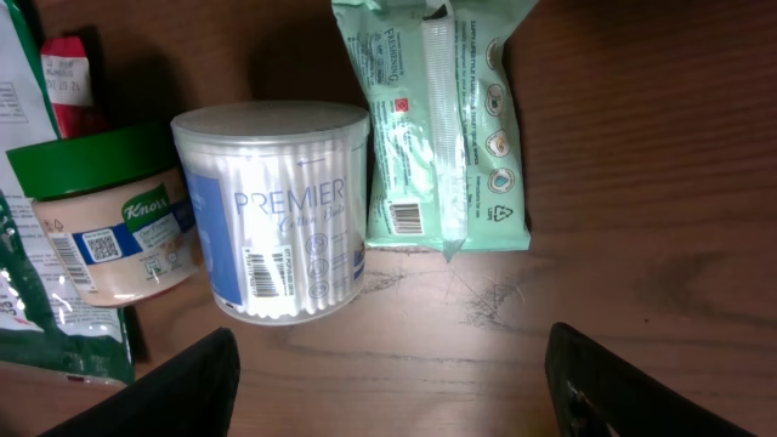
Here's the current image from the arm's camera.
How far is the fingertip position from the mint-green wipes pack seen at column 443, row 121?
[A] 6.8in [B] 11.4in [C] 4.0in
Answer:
C
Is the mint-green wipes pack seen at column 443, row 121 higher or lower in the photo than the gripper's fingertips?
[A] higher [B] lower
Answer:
A
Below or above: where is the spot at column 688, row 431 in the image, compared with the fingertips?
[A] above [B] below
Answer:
B
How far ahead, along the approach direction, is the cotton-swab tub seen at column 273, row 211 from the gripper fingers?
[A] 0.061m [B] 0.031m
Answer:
A
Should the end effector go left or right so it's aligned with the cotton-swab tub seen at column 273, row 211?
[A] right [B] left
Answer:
B
